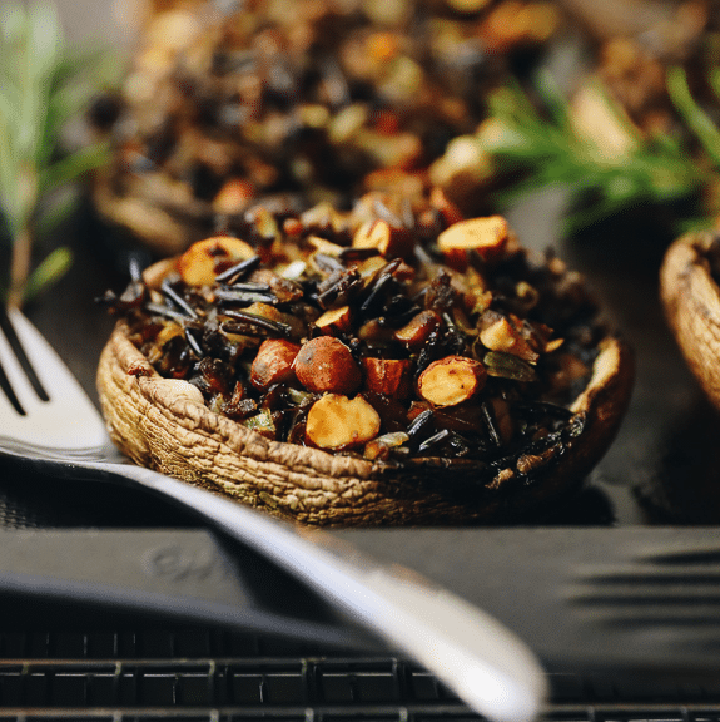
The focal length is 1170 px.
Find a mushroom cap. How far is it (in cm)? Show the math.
Pixel: (334, 476)
Edges: (113, 439), (590, 469)
Size in pixels = sqrt((590 - 113)^2 + (469 - 439)^2) = 478 px
Physical size: about 7.7 cm
Distance = focal length * physical size / size in pixels = 1170 * 7.7 / 478 = 18.8 cm
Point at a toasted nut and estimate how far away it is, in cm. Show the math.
Pixel: (209, 258)
Edges: (179, 272), (247, 243)
Size in pixels = sqrt((247 - 179)^2 + (272 - 243)^2) = 74 px
Physical size: about 1.3 cm
Distance = focal length * physical size / size in pixels = 1170 * 1.3 / 74 = 20.6 cm
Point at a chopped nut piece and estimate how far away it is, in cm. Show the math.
Pixel: (341, 423)
Edges: (306, 425), (380, 419)
Size in pixels = sqrt((380 - 306)^2 + (425 - 419)^2) = 74 px
Physical size: about 1.2 cm
Distance = focal length * physical size / size in pixels = 1170 * 1.2 / 74 = 19.0 cm
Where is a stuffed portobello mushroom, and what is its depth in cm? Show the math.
Pixel: (365, 366)
Edges: (102, 355), (631, 381)
Size in pixels = sqrt((631 - 102)^2 + (381 - 355)^2) = 530 px
Physical size: about 8.9 cm
Distance = focal length * physical size / size in pixels = 1170 * 8.9 / 530 = 19.6 cm
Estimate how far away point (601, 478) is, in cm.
22.4
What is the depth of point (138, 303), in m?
0.21
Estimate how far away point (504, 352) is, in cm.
19.7
